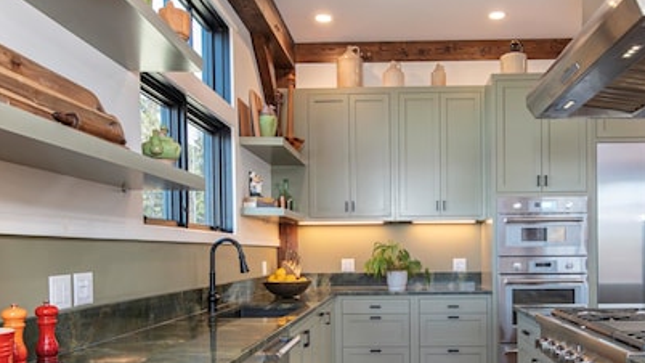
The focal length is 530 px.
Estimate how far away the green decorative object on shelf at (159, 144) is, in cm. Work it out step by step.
Opposite edges: (141, 146), (181, 146)
Actual size: about 14.8 cm
Apparent size = 181 - 141 = 40 px
Distance from the camera = focal length * actual size / apparent size = 530 * 14.8 / 40 = 196.1 cm
